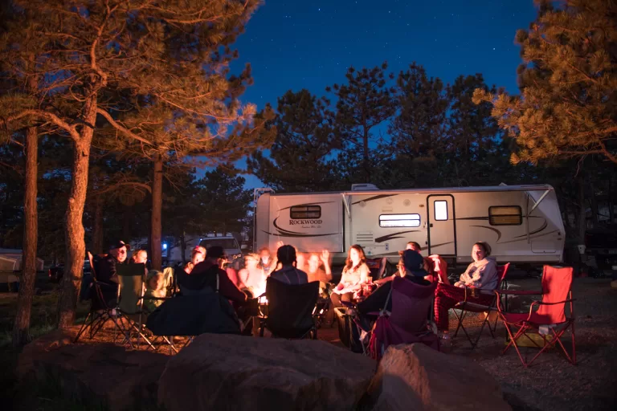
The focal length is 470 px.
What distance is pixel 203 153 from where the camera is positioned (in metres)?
9.86

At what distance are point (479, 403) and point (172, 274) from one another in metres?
4.84

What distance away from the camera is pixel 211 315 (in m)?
4.09

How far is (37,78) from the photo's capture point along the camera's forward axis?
5.91 m

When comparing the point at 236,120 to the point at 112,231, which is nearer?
the point at 236,120

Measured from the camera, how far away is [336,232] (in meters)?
11.4

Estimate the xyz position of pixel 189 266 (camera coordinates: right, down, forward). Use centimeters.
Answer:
(-176, 91, 699)

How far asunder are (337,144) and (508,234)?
394 inches

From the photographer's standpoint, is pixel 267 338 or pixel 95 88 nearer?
pixel 267 338

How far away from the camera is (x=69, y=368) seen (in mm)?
3797

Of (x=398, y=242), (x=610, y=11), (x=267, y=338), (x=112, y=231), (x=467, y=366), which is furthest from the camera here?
(x=112, y=231)

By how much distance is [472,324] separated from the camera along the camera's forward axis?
652 centimetres

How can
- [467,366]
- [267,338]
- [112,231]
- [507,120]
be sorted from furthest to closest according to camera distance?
[112,231] > [507,120] > [267,338] > [467,366]

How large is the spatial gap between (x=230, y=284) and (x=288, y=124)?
51.8 ft

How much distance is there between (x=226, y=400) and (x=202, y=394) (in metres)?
0.17

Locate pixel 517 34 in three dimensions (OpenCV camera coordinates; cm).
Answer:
(323, -265, 729)

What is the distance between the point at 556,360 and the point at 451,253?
23.0ft

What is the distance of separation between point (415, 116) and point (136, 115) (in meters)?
15.5

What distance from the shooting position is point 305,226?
1155 centimetres

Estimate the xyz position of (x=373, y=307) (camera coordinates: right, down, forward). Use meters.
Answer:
(0.57, 0.89, 4.09)

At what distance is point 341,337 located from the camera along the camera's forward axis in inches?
210

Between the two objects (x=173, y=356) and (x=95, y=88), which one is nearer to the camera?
(x=173, y=356)

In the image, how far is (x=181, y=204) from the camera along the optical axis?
26422 mm
